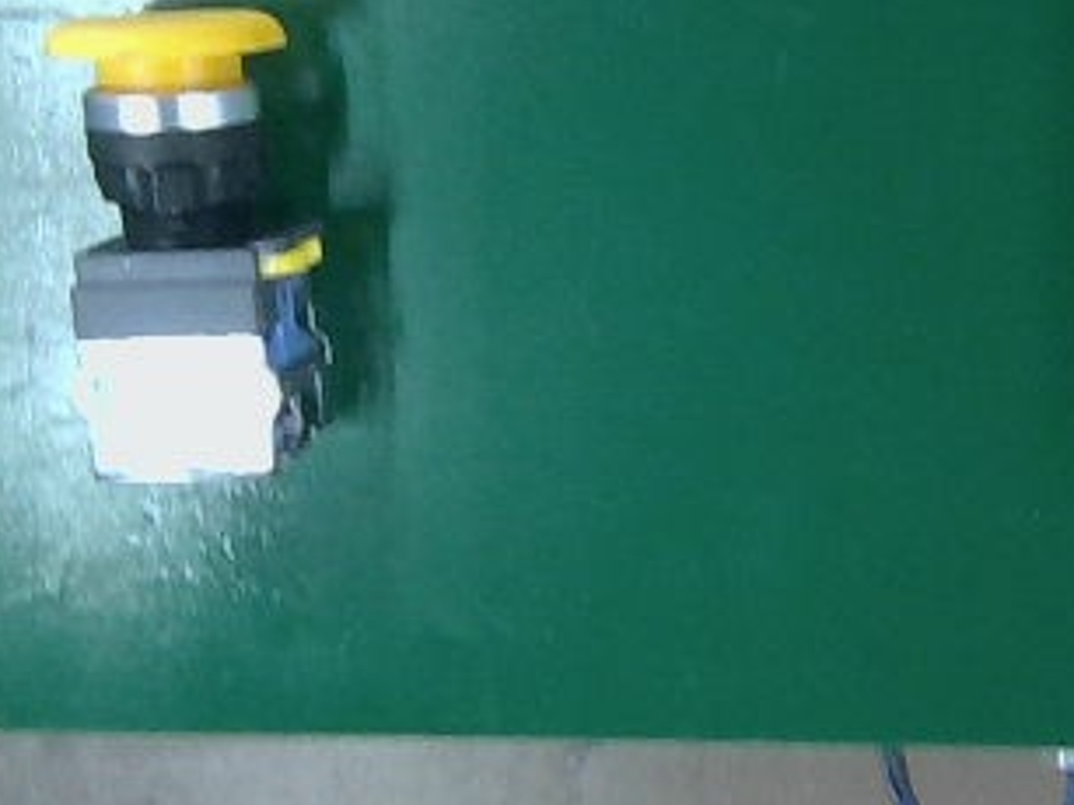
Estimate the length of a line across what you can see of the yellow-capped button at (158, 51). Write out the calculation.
Real size ~ 3.8 cm
Edge pixels: (58, 57), (285, 44)
Size in the image = sqrt((285 - 58)**2 + (57 - 44)**2) = 227 px
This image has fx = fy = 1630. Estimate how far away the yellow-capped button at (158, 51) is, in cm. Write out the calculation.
Depth = focal length * real size / size in the image = 1630 * 3.8 / 227 = 27.3 cm
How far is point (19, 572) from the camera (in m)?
0.312
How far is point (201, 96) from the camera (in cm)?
27.8
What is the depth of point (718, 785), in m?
0.385
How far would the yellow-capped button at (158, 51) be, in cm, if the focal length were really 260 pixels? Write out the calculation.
Depth = focal length * real size / size in the image = 260 * 3.8 / 227 = 4.4 cm
